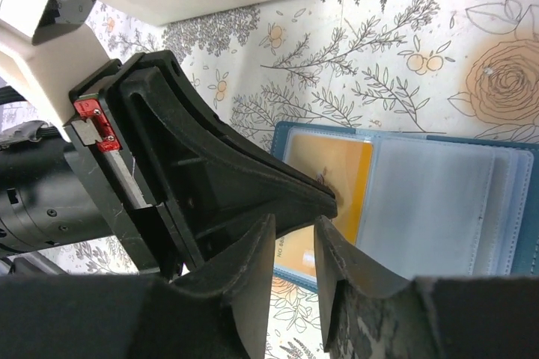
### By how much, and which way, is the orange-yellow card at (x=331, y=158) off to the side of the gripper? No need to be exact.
Right: 2 cm.

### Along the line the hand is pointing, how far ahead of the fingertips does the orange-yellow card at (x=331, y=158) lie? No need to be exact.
About 6 cm.

